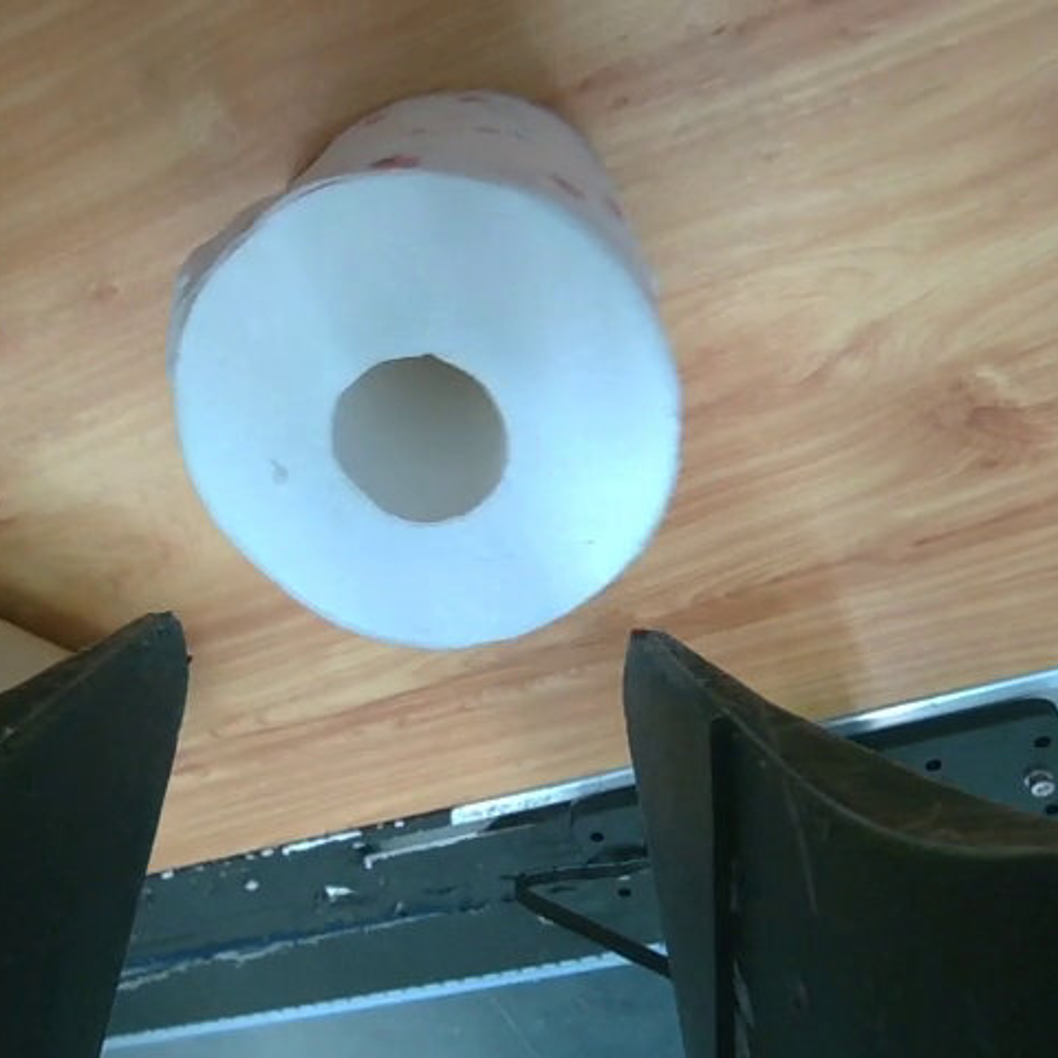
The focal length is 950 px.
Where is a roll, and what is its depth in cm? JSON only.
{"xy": [424, 364], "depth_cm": 19.9}
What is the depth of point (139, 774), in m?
0.129
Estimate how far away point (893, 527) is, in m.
0.331
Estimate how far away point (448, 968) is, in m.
0.487
